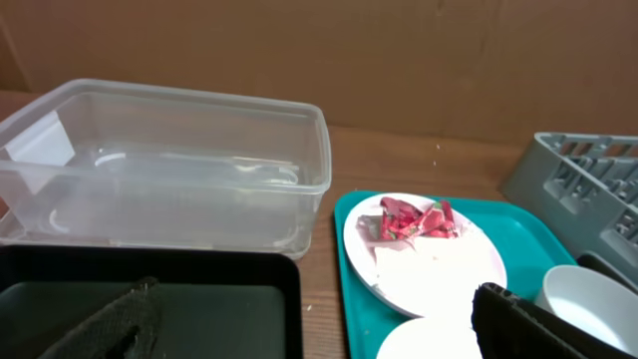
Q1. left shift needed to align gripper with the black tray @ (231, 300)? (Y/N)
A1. Y.

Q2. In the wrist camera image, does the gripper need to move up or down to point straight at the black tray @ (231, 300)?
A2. Down.

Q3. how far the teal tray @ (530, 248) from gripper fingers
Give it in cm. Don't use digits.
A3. Forty-four centimetres.

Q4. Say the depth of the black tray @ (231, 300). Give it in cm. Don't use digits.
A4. Thirty-one centimetres.

